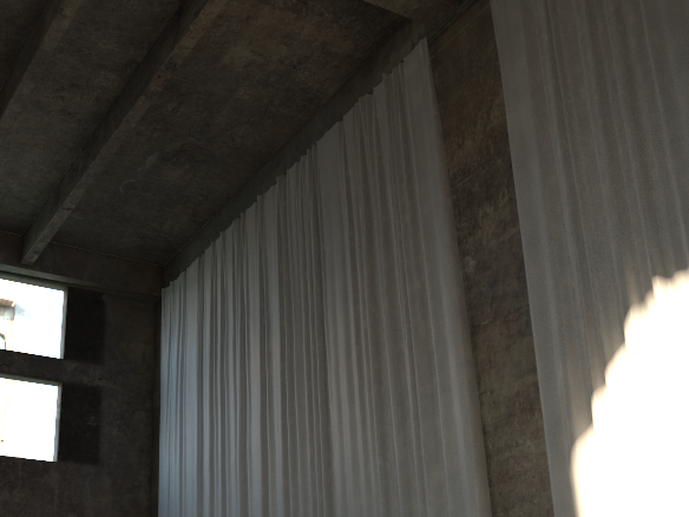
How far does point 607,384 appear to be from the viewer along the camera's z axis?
865cm

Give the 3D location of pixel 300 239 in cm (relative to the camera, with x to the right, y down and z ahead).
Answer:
(-60, -25, 1388)

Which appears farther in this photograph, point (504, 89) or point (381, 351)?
point (381, 351)

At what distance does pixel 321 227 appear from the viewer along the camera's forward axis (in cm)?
1347

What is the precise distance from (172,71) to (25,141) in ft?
10.8

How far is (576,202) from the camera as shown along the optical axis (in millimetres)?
9543

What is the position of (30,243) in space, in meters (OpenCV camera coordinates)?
(-5.13, -0.24, 16.73)

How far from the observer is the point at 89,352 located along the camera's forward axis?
1744 centimetres

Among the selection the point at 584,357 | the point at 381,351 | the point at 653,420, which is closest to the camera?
the point at 653,420

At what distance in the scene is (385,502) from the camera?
1094 centimetres

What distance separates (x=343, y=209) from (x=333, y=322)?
145 cm

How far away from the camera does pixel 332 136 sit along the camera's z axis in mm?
13743

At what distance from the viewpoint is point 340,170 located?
526 inches

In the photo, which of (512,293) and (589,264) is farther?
(512,293)

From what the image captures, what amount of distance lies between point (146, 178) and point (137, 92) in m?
2.79

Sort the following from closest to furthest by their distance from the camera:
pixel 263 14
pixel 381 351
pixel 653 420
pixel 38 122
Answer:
pixel 653 420
pixel 381 351
pixel 263 14
pixel 38 122

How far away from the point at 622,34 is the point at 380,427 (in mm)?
4715

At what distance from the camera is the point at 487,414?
10.1 meters

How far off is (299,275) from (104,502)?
566 centimetres

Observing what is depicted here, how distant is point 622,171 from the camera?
9187mm

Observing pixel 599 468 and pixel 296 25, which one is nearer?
pixel 599 468

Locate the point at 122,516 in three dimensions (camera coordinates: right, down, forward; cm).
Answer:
(-363, 421, 1653)

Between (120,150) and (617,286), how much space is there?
8665 millimetres
